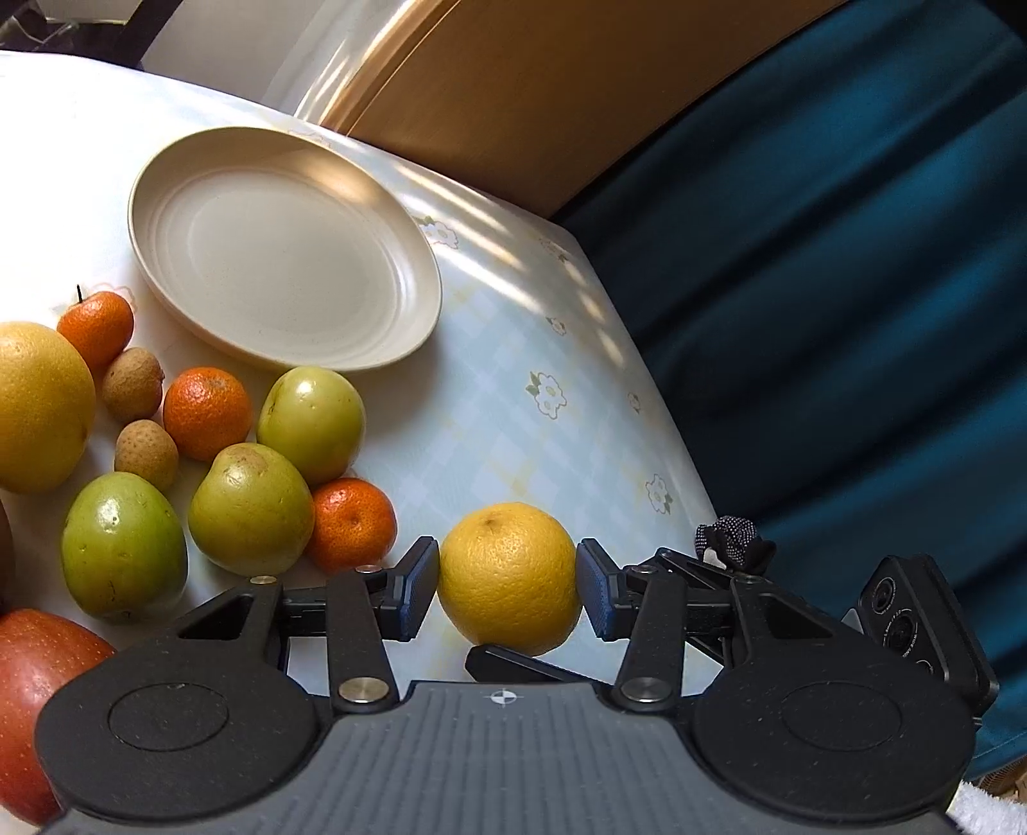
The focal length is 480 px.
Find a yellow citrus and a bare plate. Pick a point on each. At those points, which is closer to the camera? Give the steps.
Yellow citrus: pixel (509, 578), depth ≈ 14.4 cm
Bare plate: pixel (275, 257), depth ≈ 23.2 cm
Depths: 14.4 < 23.2
Answer: yellow citrus
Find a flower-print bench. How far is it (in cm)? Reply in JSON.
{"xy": [513, 385], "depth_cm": 33.8}
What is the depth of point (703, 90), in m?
0.436
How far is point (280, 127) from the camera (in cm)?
29.4
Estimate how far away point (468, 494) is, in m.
0.259
